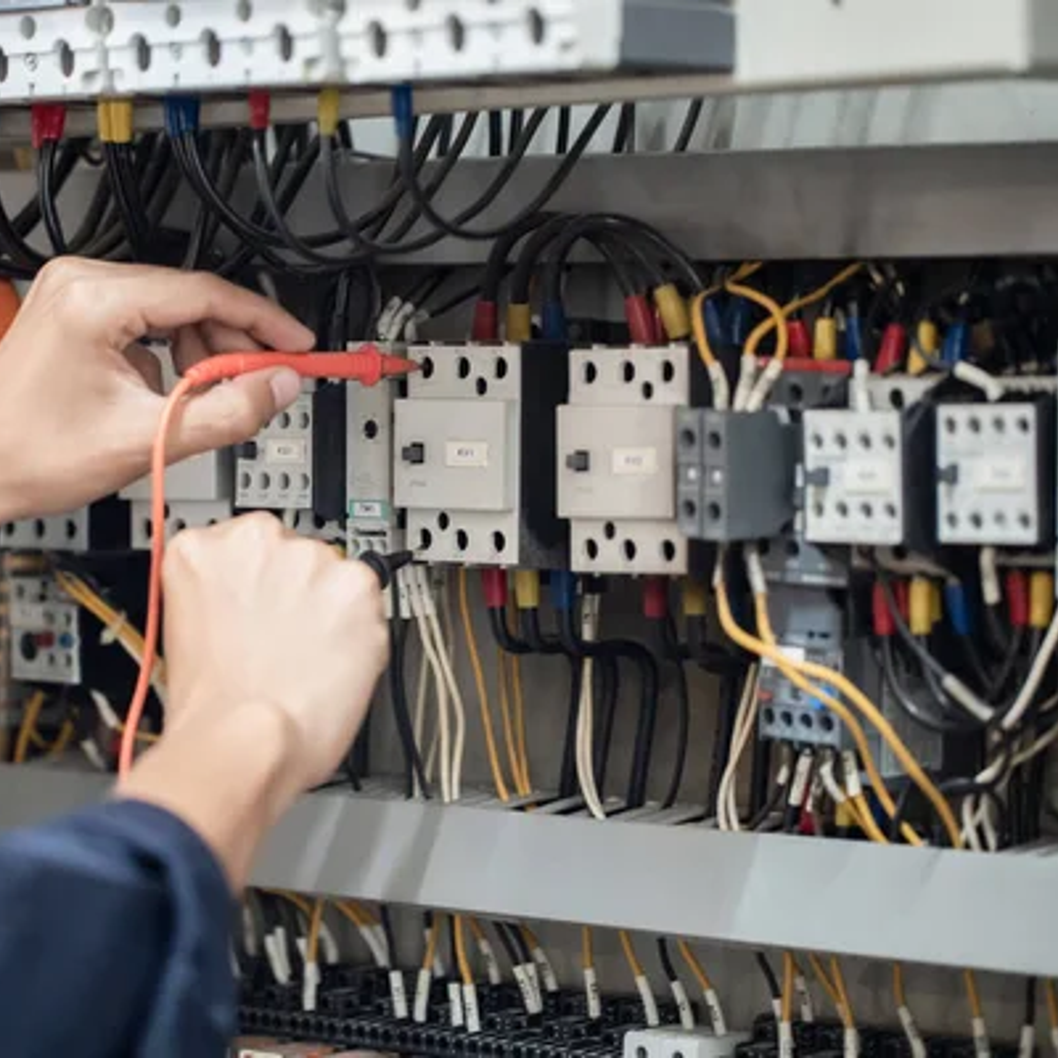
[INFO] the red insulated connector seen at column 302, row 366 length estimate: 0.10 meters
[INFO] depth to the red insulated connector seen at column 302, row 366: 1.48 meters
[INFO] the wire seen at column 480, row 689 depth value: 1.64 meters
